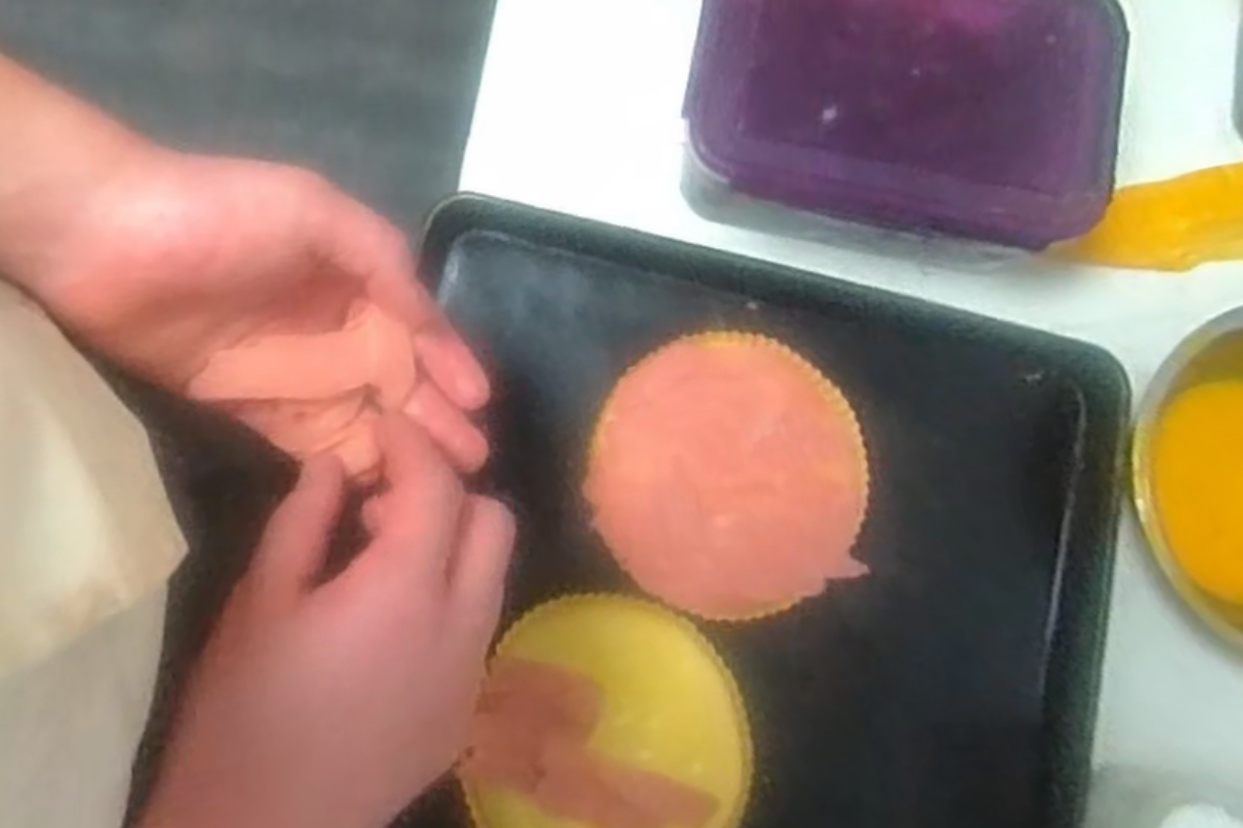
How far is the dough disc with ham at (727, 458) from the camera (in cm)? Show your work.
Opposite edges: (726, 330), (726, 622)
Physical size ≈ 15.7 cm
Apparent size = 622 - 330 = 292 px
Focal length ≈ 1110 px
Distance from the camera = focal length · physical size / apparent size = 1110 · 15.7 / 292 = 59.7 cm
